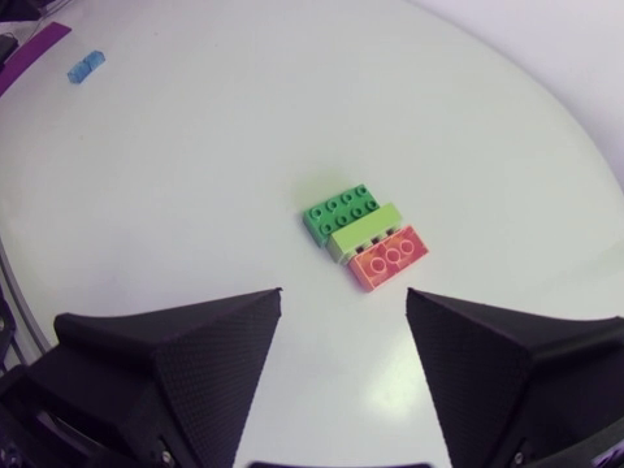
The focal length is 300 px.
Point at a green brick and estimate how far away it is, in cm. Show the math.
Position in the image: (334, 213)
Endpoints: (310, 231), (368, 191)
Size in pixels = sqrt((368 - 310)**2 + (231 - 191)**2) = 70 px
Actual size ~ 6.4 cm
Distance from the camera = focal length * actual size / size in pixels = 300 * 6.4 / 70 = 27.4 cm
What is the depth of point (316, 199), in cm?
27.8
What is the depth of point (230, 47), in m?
0.36
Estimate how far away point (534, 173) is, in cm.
37.0
